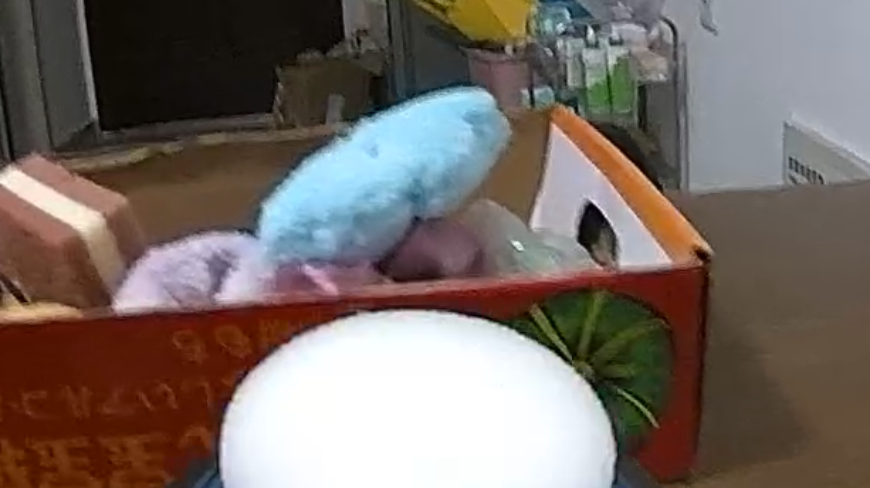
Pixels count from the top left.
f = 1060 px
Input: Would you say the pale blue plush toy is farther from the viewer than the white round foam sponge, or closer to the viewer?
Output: farther
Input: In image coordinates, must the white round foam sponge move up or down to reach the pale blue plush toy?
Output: up
